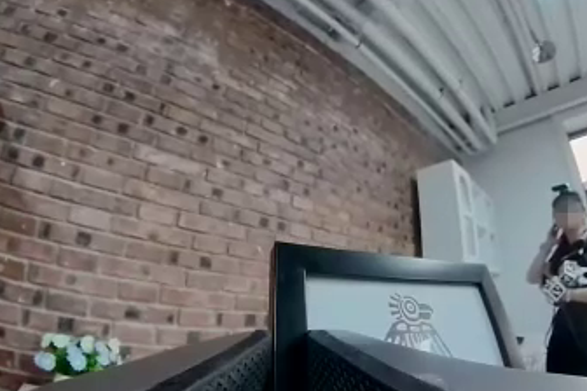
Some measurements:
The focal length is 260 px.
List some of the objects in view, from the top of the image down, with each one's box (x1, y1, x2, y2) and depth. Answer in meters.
- white shelf cabinet: [418, 161, 500, 276], 1.342 m
- white flower bouquet: [35, 333, 124, 379], 0.425 m

